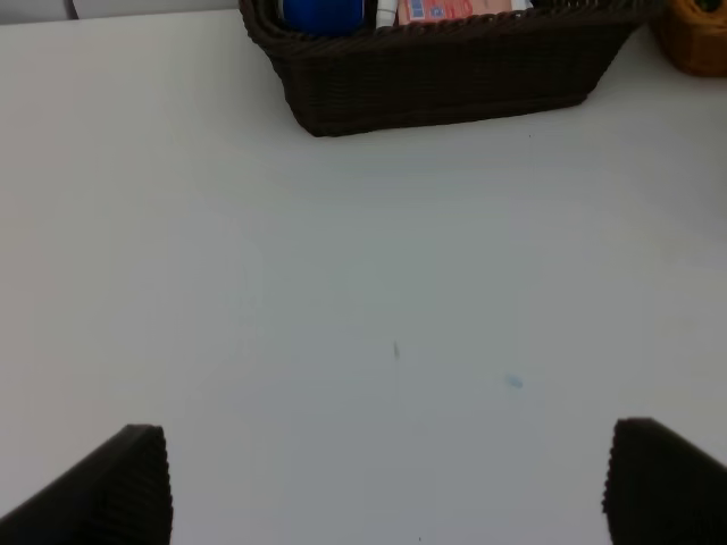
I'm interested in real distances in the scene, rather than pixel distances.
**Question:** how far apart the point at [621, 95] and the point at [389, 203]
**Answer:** 8.7 inches

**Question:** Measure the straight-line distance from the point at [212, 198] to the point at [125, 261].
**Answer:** 2.9 inches

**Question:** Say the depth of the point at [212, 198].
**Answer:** 18.8 inches

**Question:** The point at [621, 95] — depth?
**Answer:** 21.6 inches

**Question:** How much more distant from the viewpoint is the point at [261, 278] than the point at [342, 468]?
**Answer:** 3.1 inches

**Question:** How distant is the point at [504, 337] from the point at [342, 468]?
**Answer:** 4.8 inches

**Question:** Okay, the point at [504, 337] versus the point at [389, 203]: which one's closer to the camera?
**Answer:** the point at [504, 337]

